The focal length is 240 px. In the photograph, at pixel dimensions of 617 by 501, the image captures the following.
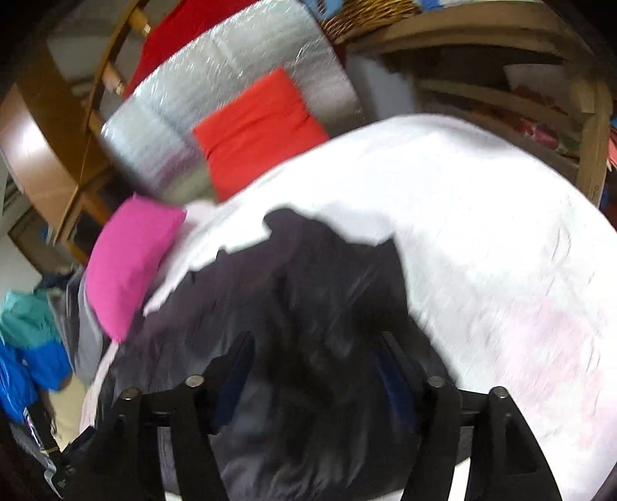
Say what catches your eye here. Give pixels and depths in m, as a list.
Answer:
- jacket [308, 289]: 0.185 m

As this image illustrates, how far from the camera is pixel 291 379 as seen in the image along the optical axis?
14.2 centimetres

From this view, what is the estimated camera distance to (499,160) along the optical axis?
235 millimetres

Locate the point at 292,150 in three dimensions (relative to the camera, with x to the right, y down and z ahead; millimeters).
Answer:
(-56, -339, 602)

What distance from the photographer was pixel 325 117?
2.374ft

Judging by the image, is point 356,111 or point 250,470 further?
point 356,111

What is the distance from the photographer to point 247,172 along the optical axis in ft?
2.059

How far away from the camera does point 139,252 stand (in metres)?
0.428

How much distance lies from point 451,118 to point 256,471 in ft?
1.987

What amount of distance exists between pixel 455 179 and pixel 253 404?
0.330 metres

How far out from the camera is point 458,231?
21.1cm

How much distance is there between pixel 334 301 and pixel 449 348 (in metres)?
0.097

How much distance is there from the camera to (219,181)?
2.197ft

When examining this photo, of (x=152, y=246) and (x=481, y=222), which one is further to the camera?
(x=152, y=246)

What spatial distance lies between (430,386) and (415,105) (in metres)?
0.995

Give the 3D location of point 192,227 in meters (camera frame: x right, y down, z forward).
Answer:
(-0.305, -0.112, 0.542)

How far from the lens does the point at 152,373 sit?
20.0cm

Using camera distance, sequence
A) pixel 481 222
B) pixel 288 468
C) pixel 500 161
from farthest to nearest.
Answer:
pixel 500 161, pixel 481 222, pixel 288 468
